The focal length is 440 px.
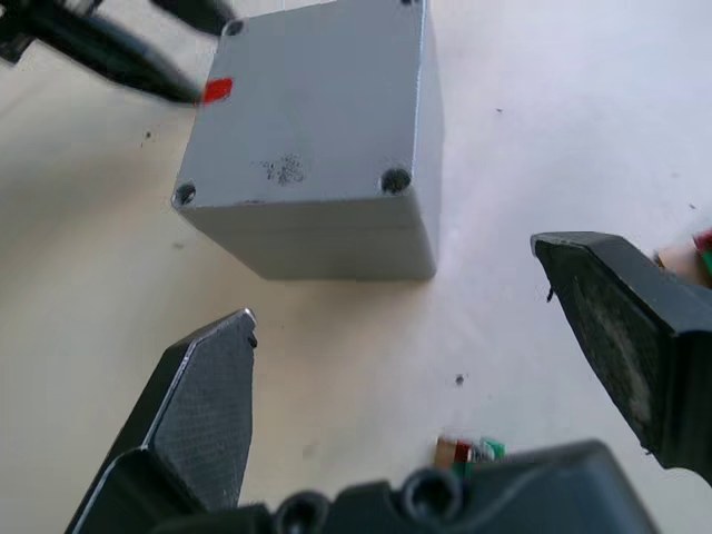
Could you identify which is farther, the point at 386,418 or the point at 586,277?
the point at 386,418

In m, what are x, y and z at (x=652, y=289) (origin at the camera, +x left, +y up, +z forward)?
(-0.045, -0.004, 0.067)

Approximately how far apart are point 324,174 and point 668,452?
0.308 ft

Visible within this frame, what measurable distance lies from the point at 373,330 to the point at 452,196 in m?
0.060

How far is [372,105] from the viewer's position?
4.90 inches

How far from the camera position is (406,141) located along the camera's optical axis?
0.116 meters

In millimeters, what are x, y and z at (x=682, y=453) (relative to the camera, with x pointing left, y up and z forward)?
(-49, -28, 65)

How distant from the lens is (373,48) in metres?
0.134

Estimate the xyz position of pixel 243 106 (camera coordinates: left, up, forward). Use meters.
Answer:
(0.036, 0.050, 0.138)

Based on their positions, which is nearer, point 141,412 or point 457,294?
point 141,412

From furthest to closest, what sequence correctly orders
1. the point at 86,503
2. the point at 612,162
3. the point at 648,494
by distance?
1. the point at 612,162
2. the point at 648,494
3. the point at 86,503

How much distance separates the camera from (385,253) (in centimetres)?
14.3

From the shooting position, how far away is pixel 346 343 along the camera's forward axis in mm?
153

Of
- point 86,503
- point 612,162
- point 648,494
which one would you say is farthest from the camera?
point 612,162

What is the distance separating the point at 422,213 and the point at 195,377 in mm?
74

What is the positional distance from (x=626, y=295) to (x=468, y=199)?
0.329 feet

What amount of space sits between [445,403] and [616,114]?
128mm

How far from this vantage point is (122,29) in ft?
0.578

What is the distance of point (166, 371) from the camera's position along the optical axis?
7.7 centimetres

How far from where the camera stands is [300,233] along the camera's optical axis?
13.5cm

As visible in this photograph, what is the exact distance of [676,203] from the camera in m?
0.149

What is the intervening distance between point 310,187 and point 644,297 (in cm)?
8.1

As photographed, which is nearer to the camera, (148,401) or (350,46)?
(148,401)
